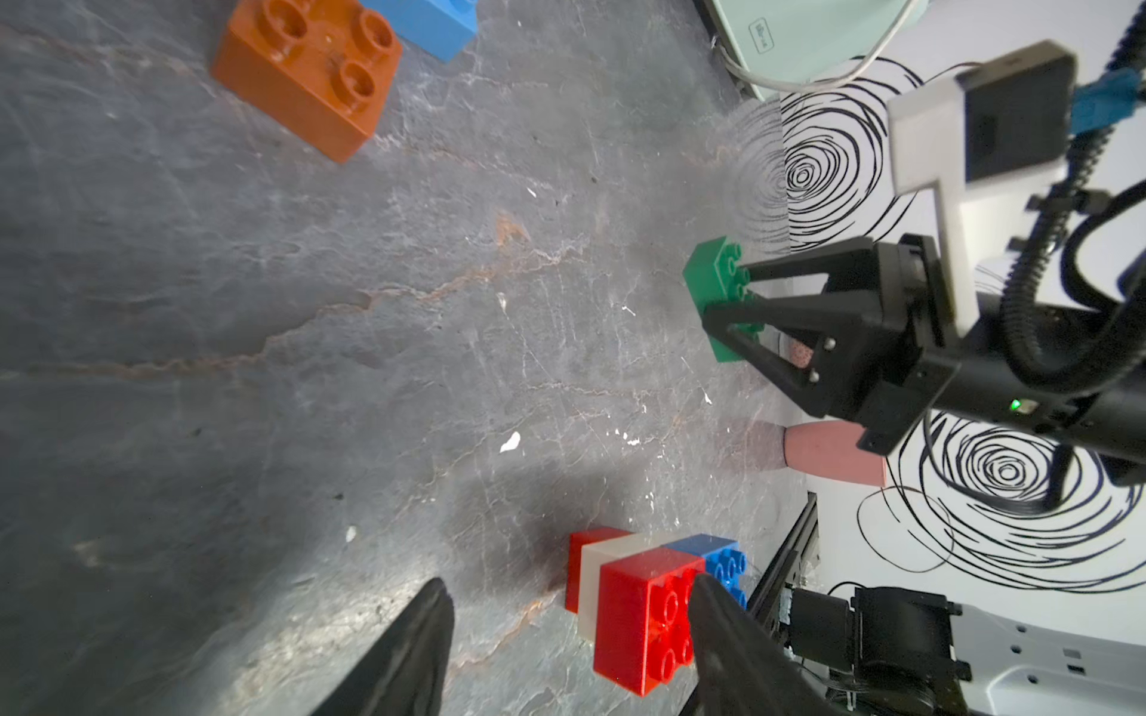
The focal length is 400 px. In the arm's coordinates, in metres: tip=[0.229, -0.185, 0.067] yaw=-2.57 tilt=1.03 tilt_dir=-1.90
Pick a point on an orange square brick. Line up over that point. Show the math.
Orange square brick: pixel (308, 58)
Going straight down, the gripper lands at: (425, 538)
Gap right in the image ≈ -0.046 m
Gap up in the image ≈ 0.119 m
Image right, in the arm's axes = (cos(yaw), sin(yaw)) = (cos(-2.57), sin(-2.57)) = (-0.841, -0.541)
Image up, in the arm's axes = (-sin(yaw), cos(yaw)) = (0.541, -0.841)
Move = gap right × image right + gap up × image up = -0.046 × (-0.841, -0.541) + 0.119 × (0.541, -0.841) = (0.103, -0.075) m
Goal = tip + move = (0.229, -0.185) + (0.103, -0.075) = (0.332, -0.260) m
Distance to move = √(0.103² + (-0.075)²) = 0.127 m
Lined up before the move (within 0.02 m)? 0.127 ≥ 0.02, so no
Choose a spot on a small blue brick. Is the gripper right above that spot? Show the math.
Small blue brick: pixel (431, 23)
Going straight down, the gripper lands at: (425, 538)
Gap right in the image ≈ -0.009 m
Gap up in the image ≈ 0.158 m
Image right, in the arm's axes = (cos(yaw), sin(yaw)) = (cos(-2.57), sin(-2.57)) = (-0.841, -0.541)
Image up, in the arm's axes = (-sin(yaw), cos(yaw)) = (0.541, -0.841)
Move = gap right × image right + gap up × image up = -0.009 × (-0.841, -0.541) + 0.158 × (0.541, -0.841) = (0.093, -0.128) m
Goal = tip + move = (0.229, -0.185) + (0.093, -0.128) = (0.322, -0.313) m
Distance to move = √(0.093² + (-0.128)²) = 0.158 m
Lined up (within 0.02 m)? 0.158 ≥ 0.02, so no
